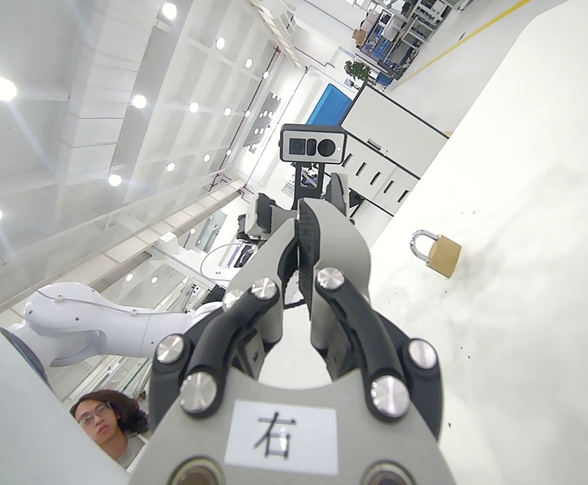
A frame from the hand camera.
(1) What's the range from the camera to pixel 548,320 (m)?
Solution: 0.195 meters
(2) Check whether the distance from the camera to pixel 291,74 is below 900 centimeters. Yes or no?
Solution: Yes
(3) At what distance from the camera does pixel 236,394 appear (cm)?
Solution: 6.7 centimeters
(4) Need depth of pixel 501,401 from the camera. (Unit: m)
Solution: 0.199 meters
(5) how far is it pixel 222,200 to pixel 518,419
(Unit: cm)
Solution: 673.1 centimeters
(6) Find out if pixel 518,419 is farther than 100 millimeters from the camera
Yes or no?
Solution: Yes
